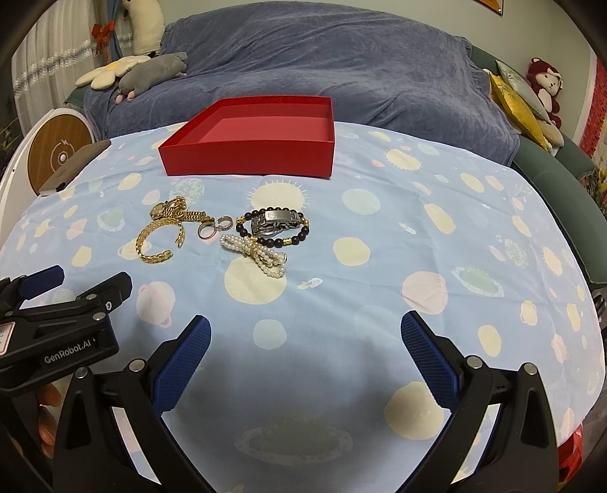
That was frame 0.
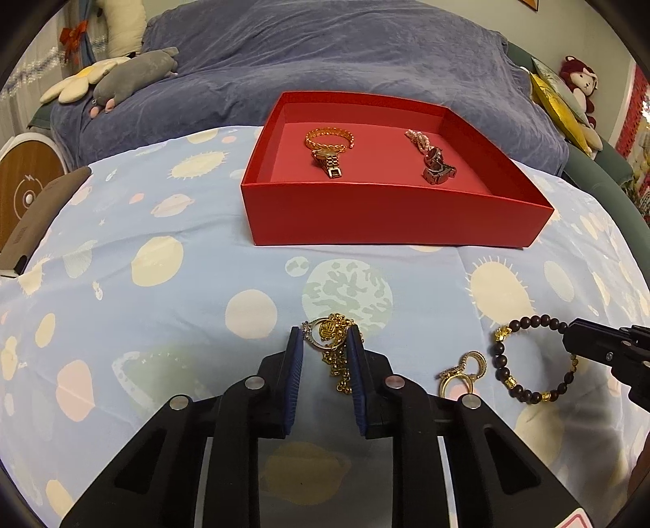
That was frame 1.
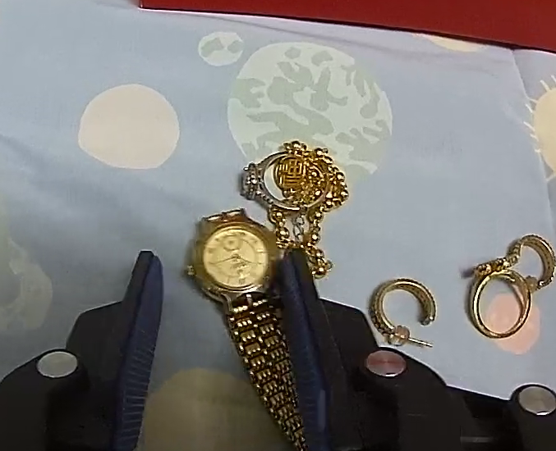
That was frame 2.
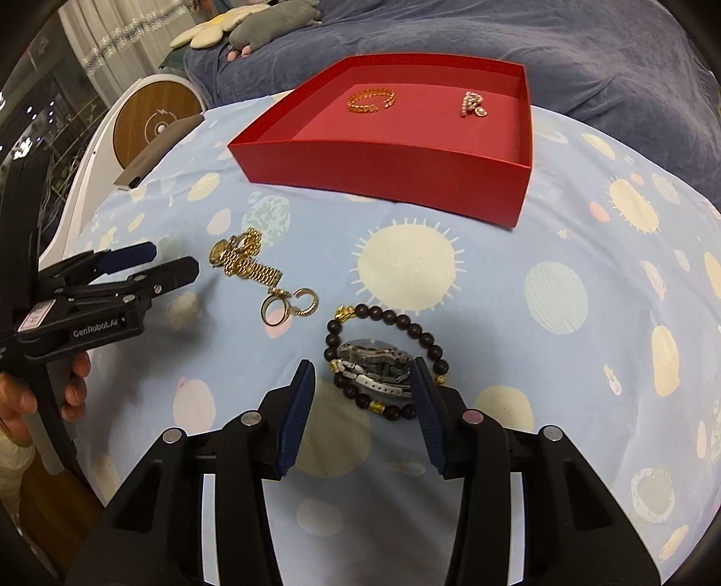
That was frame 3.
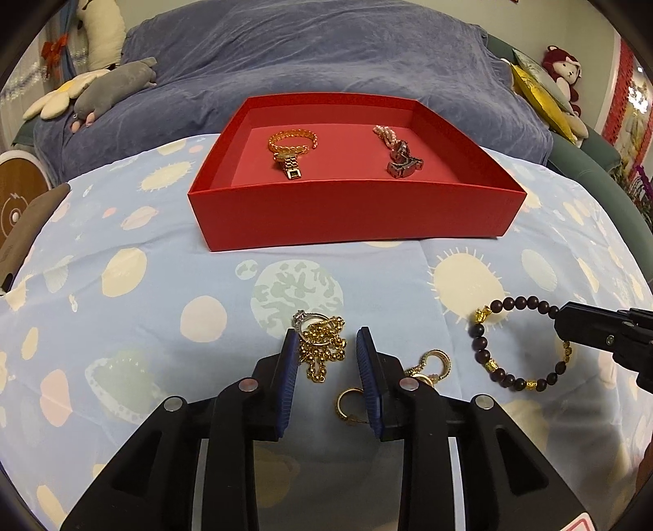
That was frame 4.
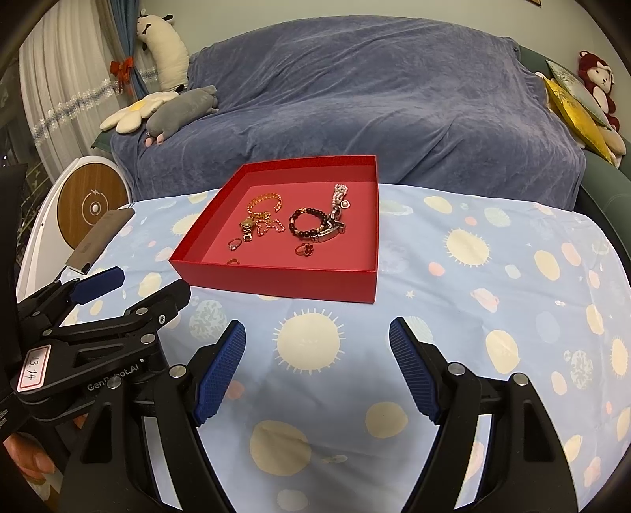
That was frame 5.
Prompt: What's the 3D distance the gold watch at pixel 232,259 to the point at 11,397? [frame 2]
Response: About 67 millimetres.

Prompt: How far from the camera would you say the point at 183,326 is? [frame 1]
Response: About 126 millimetres.

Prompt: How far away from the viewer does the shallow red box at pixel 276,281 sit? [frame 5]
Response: About 239 millimetres.

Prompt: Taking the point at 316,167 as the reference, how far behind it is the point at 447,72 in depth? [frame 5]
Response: About 381 millimetres.

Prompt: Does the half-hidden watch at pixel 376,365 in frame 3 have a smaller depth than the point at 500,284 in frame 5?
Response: Yes.

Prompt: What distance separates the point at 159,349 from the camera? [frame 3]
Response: About 175 millimetres.

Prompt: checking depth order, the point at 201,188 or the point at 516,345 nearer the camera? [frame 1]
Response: The point at 516,345.

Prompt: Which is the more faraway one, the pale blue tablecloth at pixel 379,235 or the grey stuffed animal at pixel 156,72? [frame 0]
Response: The grey stuffed animal.

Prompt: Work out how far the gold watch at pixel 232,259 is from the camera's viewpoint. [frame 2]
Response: About 127 millimetres.

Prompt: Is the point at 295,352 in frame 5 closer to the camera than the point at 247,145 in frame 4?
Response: Yes.

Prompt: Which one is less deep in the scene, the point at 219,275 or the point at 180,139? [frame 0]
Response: The point at 219,275.

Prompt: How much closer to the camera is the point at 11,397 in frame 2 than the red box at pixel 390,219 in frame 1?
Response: 80 millimetres.

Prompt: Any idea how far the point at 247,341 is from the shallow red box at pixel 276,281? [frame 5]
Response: About 68 millimetres.

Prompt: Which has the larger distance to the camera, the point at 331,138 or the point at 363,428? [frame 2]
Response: The point at 331,138.

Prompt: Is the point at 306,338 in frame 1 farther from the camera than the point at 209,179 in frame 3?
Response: No.

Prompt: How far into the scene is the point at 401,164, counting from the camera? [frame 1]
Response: About 245 millimetres.

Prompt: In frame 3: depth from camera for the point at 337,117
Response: About 275 millimetres.

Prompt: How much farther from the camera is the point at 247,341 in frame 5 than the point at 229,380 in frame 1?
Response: 117 millimetres.

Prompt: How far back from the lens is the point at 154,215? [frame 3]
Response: About 273 millimetres.

